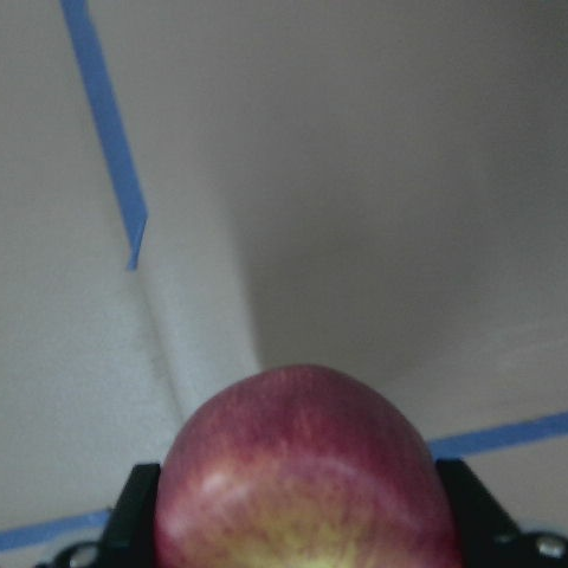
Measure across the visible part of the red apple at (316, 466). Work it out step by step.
True span ~ 6.5 cm
Endpoints: (163, 466), (433, 466)
Span in pixels = 433 - 163 = 270 px
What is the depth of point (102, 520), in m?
0.222
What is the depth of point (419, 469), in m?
0.126
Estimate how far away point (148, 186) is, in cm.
19.5
